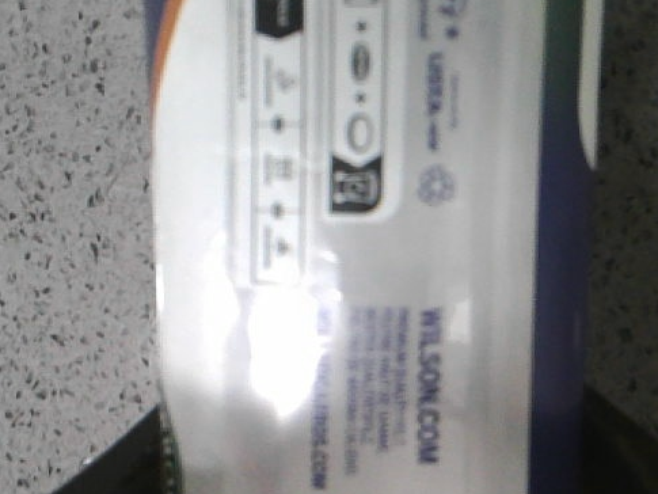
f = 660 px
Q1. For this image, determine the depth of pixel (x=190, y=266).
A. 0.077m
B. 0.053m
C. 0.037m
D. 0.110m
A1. A.

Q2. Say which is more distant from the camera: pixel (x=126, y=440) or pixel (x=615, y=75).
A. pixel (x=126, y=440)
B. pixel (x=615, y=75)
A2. B.

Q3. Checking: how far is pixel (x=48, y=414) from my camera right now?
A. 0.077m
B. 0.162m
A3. B.

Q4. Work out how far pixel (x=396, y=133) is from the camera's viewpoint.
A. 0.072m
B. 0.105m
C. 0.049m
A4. A.

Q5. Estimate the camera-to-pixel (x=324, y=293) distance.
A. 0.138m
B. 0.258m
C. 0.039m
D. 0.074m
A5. D.

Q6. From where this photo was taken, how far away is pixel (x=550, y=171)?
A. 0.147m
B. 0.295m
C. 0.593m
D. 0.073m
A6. D.

